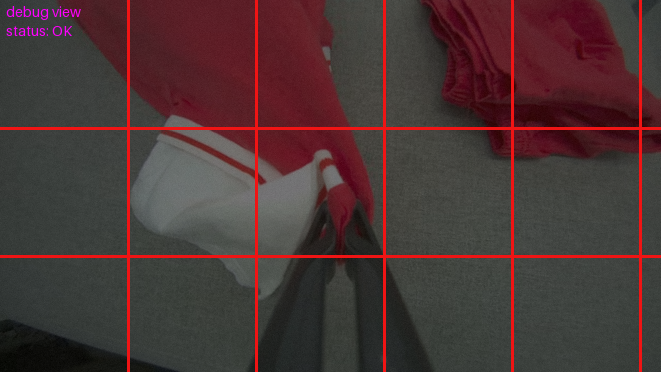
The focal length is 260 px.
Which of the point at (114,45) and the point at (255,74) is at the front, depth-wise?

point at (255,74)

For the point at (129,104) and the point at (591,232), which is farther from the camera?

point at (129,104)

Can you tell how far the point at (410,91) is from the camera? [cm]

19.7

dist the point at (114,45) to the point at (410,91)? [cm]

21.4

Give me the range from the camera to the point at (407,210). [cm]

17.1

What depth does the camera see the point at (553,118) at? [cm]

16.4

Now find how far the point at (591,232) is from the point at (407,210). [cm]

12.3

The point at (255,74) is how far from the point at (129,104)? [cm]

13.4

